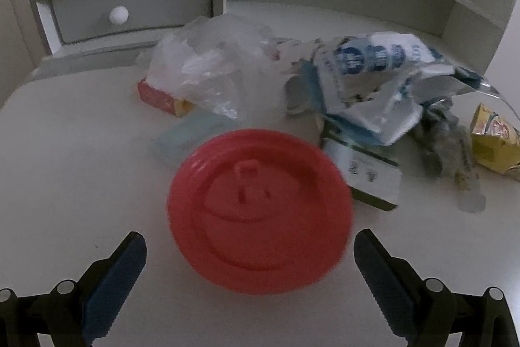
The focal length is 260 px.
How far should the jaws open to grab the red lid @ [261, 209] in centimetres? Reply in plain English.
Somewhere near 11.3 centimetres.
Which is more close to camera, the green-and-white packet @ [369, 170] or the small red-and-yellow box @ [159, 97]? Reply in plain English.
The green-and-white packet is closest.
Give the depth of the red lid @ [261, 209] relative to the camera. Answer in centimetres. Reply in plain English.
About 15.8 centimetres from the camera.
